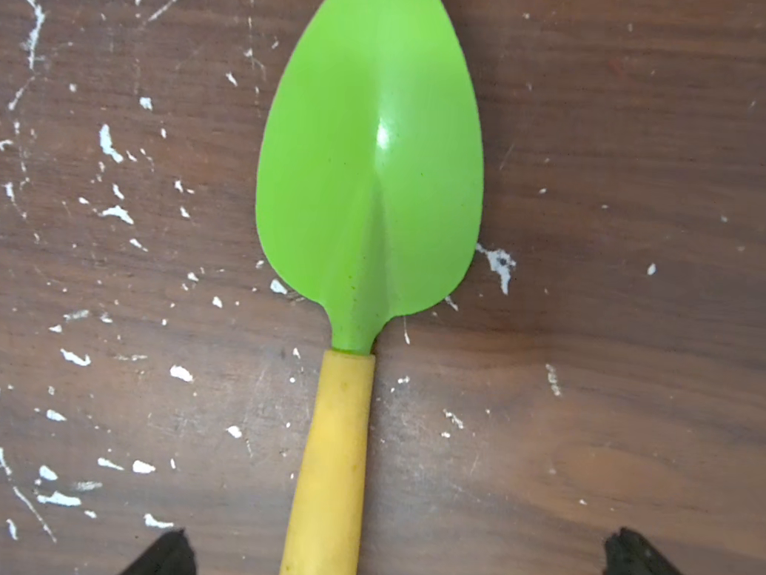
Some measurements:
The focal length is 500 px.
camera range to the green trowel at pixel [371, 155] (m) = 0.15
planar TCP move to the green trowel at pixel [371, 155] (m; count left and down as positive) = (+0.01, -0.05)
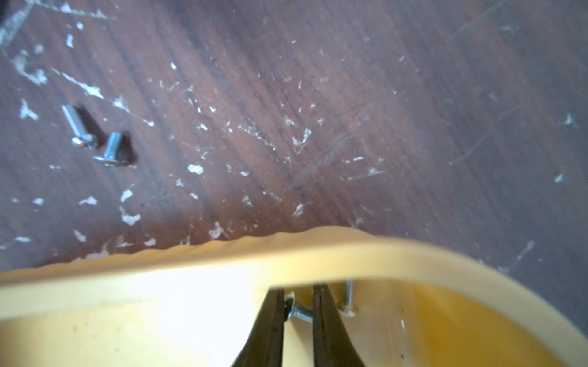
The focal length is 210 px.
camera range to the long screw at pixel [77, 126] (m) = 0.10
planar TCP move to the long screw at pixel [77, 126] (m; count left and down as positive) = (+0.11, -0.06)
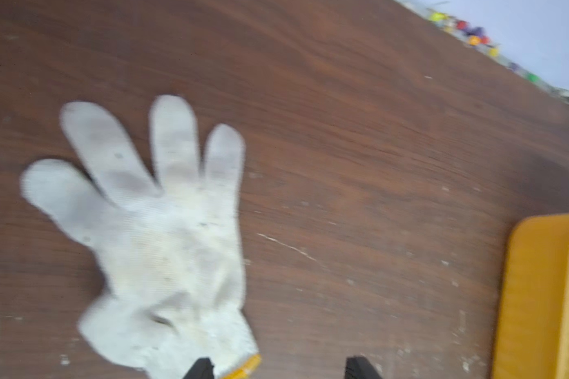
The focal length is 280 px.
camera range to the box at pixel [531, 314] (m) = 0.28
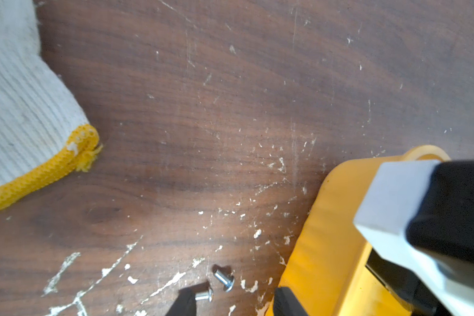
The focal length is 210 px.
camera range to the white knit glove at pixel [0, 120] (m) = 0.09
